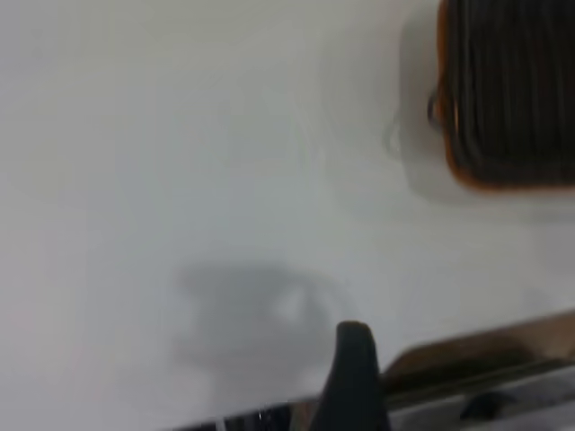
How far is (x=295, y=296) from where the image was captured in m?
0.54

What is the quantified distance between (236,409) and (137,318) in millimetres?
129

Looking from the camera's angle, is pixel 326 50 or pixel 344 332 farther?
pixel 326 50

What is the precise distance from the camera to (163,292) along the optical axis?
533 millimetres

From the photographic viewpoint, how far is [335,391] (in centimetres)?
9.6

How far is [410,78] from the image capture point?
563 millimetres

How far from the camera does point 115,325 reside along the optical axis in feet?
1.73

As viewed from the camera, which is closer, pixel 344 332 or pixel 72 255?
pixel 344 332

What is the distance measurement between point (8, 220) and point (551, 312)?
539mm

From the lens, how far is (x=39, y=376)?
52.1 cm

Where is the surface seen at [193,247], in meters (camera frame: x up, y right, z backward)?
(-0.025, -0.098, -0.539)

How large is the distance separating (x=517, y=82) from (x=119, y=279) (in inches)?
16.06

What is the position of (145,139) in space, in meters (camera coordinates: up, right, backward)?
(0.082, -0.146, -0.547)

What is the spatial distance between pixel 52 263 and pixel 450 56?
41.5 cm

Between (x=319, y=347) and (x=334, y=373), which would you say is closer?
(x=334, y=373)

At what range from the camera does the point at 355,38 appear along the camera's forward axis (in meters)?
0.57

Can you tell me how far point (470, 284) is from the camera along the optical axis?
21.57 inches

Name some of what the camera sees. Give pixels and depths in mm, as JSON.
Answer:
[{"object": "baskets", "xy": [512, 90], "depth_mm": 487}]
